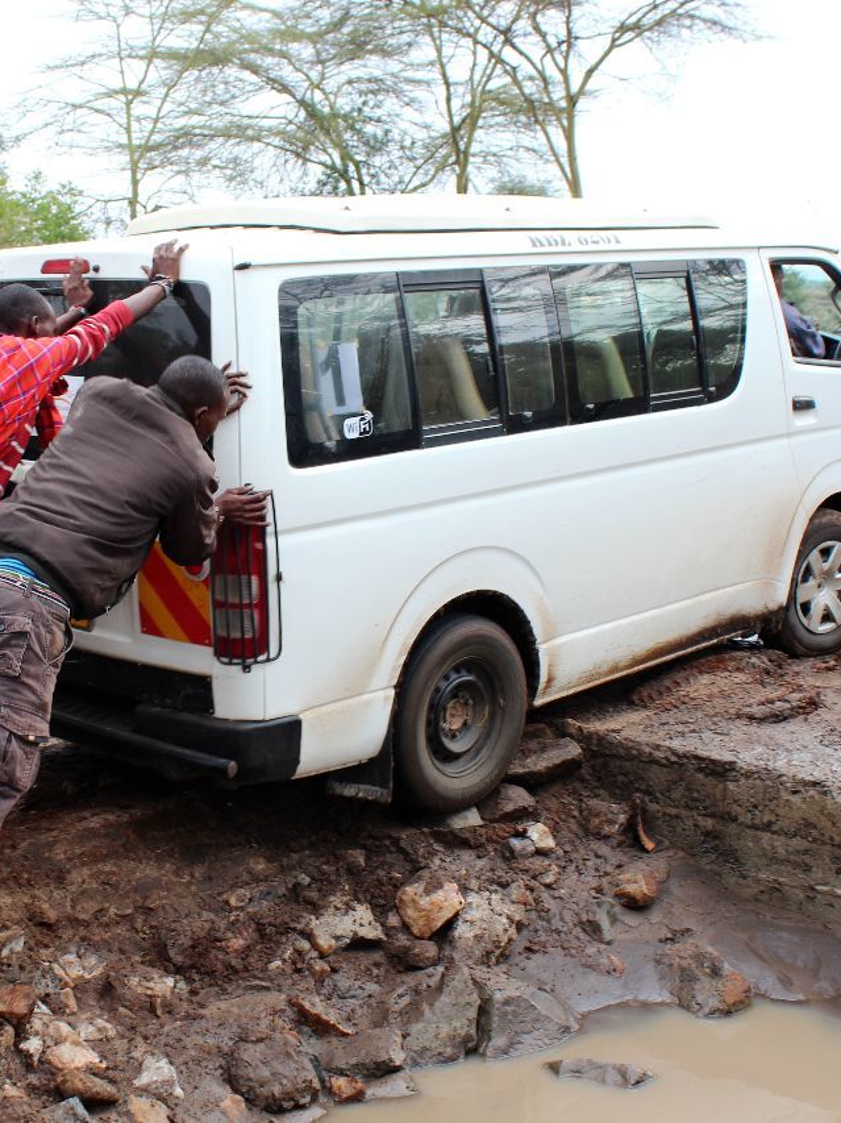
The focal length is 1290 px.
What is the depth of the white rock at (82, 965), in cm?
396.3
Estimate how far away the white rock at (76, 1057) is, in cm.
356.8
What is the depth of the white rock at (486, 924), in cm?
438.3
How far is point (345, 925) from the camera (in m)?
4.305
